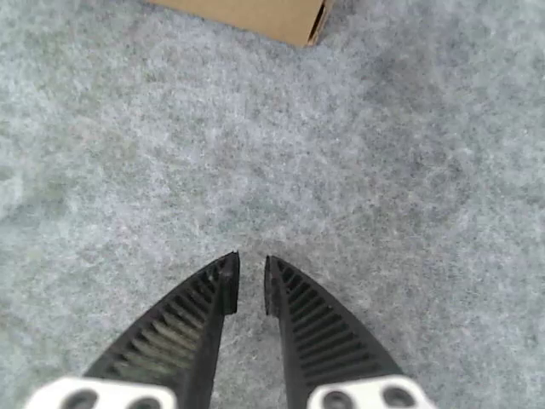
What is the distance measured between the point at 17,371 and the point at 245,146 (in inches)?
4.28

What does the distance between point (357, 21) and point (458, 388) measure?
5.65 inches

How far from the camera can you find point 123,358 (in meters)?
0.085

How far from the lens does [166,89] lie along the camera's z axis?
14.1 cm

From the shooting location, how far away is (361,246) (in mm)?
142

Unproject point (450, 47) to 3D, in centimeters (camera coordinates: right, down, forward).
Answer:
(6.7, -6.2, 15.2)

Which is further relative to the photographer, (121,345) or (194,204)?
(194,204)

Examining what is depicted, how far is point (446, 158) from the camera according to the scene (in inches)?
5.83

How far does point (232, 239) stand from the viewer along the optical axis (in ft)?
0.452

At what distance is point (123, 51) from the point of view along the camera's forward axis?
0.141 m

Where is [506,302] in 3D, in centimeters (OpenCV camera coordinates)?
(8.6, 3.7, 14.6)

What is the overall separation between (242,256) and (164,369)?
60 mm

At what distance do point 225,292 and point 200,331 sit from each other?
20 mm

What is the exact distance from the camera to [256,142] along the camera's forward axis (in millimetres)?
142

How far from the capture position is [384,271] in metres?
0.142

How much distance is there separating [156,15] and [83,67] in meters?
0.033

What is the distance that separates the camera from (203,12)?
14.1cm

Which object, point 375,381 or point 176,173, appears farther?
point 176,173

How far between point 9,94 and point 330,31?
11.9 centimetres

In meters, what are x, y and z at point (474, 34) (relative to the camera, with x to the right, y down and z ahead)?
(0.077, -0.068, 0.153)
